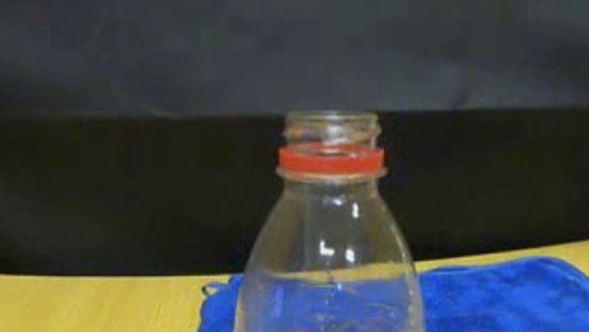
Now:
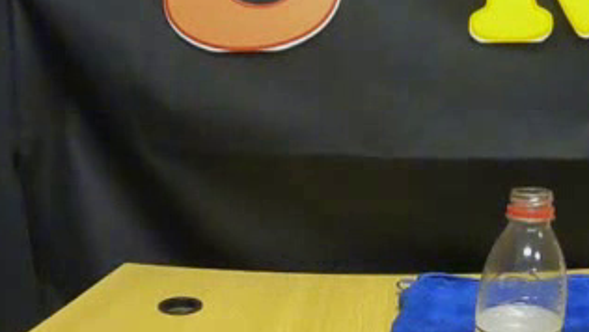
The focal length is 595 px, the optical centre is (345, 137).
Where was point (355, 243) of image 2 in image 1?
[144, 233]
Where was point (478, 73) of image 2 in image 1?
[301, 4]
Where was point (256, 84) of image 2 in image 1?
[18, 31]
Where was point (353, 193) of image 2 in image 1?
[139, 169]
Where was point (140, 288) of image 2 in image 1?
out of view
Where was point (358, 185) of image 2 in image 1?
[145, 158]
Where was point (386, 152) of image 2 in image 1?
[178, 111]
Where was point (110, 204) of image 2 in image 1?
out of view
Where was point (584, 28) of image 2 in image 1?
out of view
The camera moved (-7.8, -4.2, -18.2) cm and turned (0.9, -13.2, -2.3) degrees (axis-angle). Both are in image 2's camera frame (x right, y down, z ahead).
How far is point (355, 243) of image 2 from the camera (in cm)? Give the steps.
Match in image 1: (144, 233)
Lens distortion: too large to triangulate
Depth ~ 77.0 cm
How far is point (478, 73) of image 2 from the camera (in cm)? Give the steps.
Match in image 1: (301, 4)
Lens distortion: too large to triangulate
Depth ~ 71.2 cm
